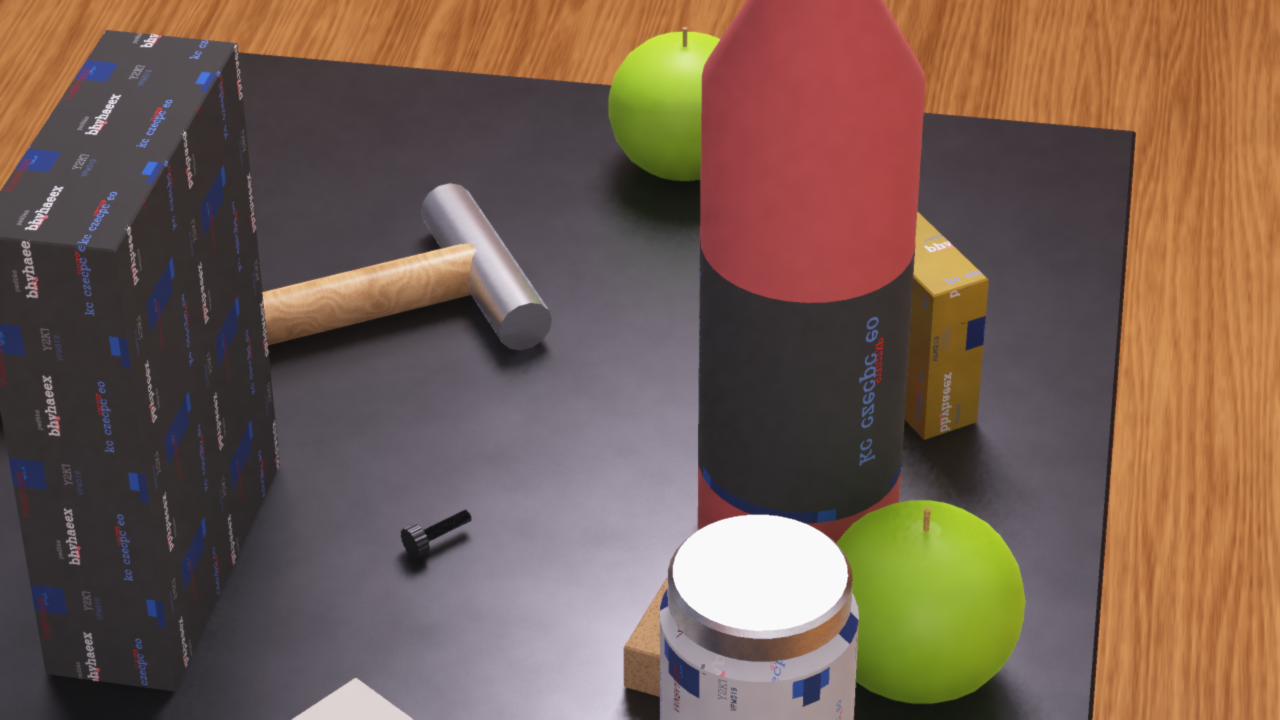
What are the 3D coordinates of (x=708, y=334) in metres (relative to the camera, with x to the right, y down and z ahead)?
(0.028, -0.011, 1.224)

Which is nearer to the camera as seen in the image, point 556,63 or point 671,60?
point 671,60

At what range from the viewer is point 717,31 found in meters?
2.830

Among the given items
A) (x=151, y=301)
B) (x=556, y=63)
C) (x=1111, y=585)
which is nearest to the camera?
(x=151, y=301)

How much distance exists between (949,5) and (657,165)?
1.419 metres

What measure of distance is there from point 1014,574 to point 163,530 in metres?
0.342

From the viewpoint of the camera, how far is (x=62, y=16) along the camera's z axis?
285.9 centimetres

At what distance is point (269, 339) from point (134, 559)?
0.239 metres

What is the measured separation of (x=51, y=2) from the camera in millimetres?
2880

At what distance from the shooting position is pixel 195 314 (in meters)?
1.197

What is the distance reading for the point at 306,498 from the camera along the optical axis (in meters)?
1.327

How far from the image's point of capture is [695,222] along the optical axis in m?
1.498

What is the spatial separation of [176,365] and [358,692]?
0.149 m

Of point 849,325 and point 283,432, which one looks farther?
point 283,432

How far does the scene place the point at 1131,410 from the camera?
236.3cm

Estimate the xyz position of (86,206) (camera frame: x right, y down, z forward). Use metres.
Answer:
(-0.208, -0.058, 1.116)

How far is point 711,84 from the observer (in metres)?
1.157
